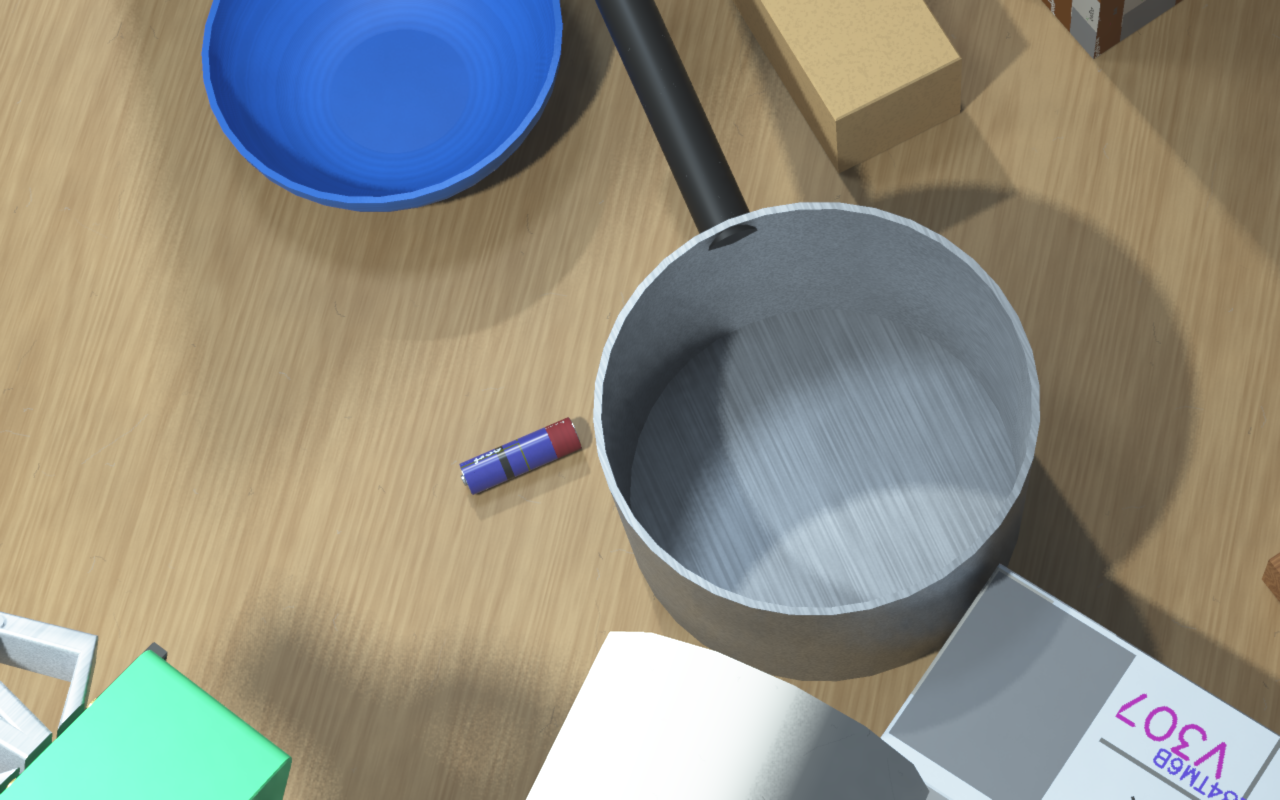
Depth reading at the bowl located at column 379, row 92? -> 121.5cm
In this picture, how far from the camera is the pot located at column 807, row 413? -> 113.8cm
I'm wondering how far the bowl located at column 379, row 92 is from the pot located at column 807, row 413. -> 24.6cm
